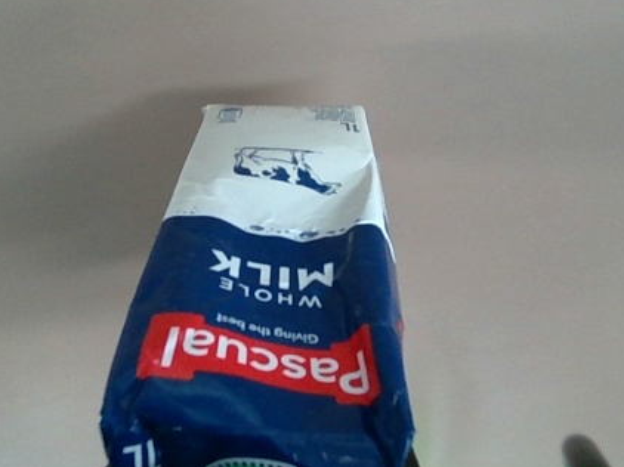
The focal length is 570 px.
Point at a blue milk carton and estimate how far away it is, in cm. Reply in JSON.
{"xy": [258, 423], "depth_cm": 11.2}
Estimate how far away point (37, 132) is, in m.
0.391
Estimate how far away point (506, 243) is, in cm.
47.0
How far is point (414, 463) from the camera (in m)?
0.131
